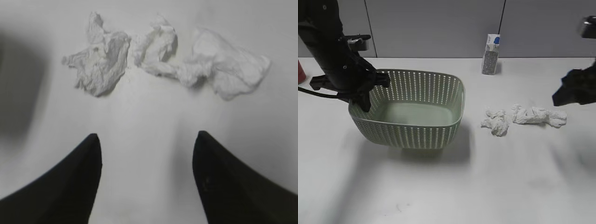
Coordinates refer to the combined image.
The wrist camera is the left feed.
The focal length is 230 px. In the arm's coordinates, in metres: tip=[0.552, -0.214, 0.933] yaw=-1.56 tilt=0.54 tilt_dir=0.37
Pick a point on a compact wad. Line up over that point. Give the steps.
Compact wad: at (100, 63)
Spot straight below the gripper: (170, 136)
Gap right in the image ≈ -0.078 m
Gap up in the image ≈ 0.082 m
Image right, in the arm's axes = (cos(yaw), sin(yaw)) = (cos(-1.56), sin(-1.56)) = (0.011, -1.000)
Image up, in the arm's axes = (-sin(yaw), cos(yaw)) = (1.000, 0.011)
Move = gap right × image right + gap up × image up = -0.078 × (0.011, -1.000) + 0.082 × (1.000, 0.011) = (0.081, 0.079) m
Goal = tip + move = (0.552, -0.214) + (0.081, 0.079) = (0.633, -0.135) m
Length of the move = √(0.081² + 0.079²) = 0.113 m
Lined up before moving (within 0.02 m)? 0.113 ≥ 0.02, so no
